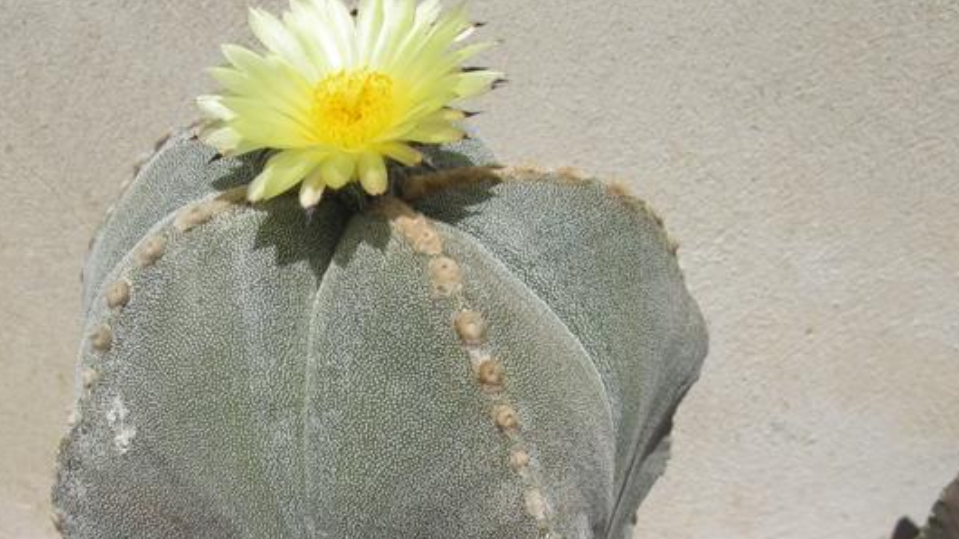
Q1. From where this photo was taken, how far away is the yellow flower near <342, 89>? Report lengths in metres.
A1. 0.475 metres.

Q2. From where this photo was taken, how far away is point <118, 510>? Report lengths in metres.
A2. 0.507 metres.

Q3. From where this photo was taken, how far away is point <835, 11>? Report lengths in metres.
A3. 0.621 metres.

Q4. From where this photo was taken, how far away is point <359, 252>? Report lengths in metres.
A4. 0.476 metres.

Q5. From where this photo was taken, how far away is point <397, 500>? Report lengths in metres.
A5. 0.489 metres.

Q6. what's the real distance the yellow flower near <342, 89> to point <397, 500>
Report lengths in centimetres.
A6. 9.6 centimetres.

